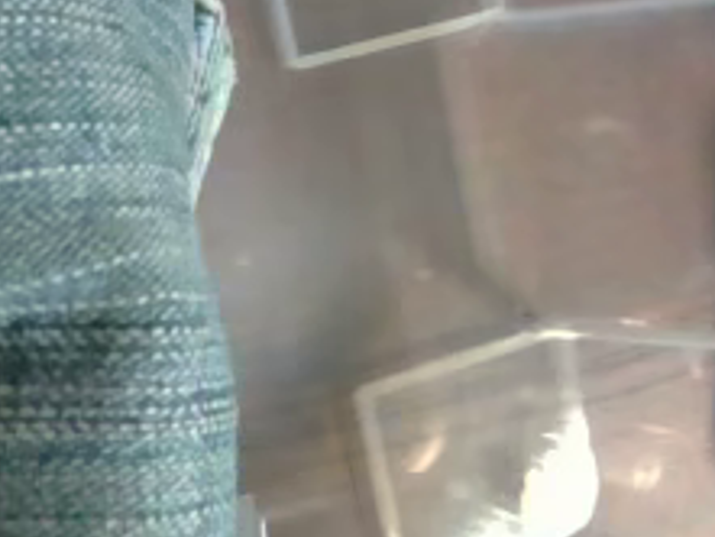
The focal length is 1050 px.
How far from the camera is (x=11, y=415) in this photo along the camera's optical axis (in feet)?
0.227

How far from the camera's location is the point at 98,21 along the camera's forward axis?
0.084 meters

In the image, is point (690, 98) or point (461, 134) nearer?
point (461, 134)

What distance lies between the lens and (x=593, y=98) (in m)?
0.380

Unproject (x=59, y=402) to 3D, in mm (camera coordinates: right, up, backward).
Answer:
(-20, -9, -70)

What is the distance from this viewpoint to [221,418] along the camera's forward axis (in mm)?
79

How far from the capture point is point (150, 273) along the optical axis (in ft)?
0.256

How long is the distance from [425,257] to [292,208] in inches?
1.93

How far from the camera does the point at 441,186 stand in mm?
355

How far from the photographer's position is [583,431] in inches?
15.26

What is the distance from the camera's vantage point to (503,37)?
0.361 meters

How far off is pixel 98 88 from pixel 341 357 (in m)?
0.265

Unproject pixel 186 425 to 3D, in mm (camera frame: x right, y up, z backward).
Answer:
(-12, -11, -75)

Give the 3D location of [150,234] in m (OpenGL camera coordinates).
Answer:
(-0.016, 0.003, -0.080)

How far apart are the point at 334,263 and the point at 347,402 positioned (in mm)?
45

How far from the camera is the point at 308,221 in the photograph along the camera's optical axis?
0.334 metres

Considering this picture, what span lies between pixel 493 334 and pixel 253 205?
9.5 cm

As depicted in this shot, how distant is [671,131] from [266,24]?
0.153 metres
